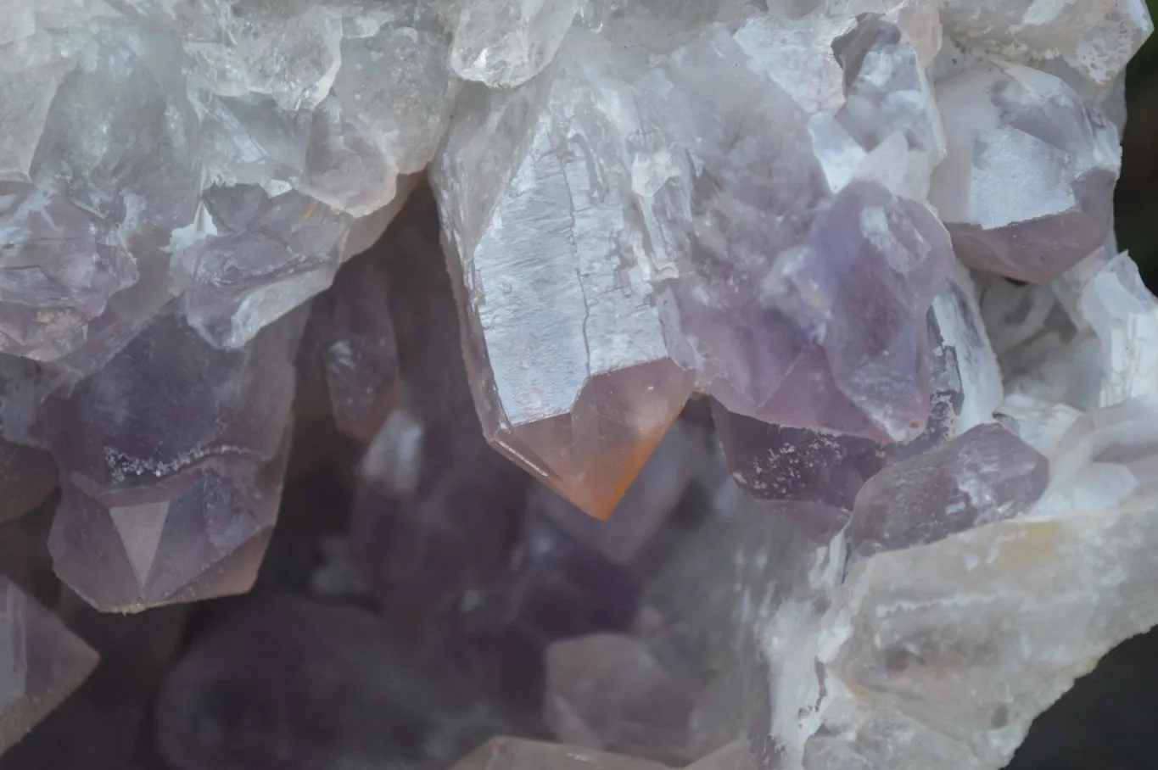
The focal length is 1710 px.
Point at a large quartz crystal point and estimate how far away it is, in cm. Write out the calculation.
Location: (558, 276)
Edge pixels: (534, 81), (590, 512)
Size in the image = √((590 - 534)² + (512 - 81)²) = 435 px
True size ≈ 3.5 cm
Depth = focal length × true size / size in the image = 1710 × 3.5 / 435 = 13.8 cm
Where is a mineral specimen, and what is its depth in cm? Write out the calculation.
Location: (173, 465)
Edge pixels: (101, 607), (295, 313)
Size in the image = √((295 - 101)² + (607 - 313)²) = 352 px
True size ≈ 3.2 cm
Depth = focal length × true size / size in the image = 1710 × 3.2 / 352 = 15.5 cm
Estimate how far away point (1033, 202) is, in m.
0.15
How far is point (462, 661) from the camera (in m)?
0.17
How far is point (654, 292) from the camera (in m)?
0.14
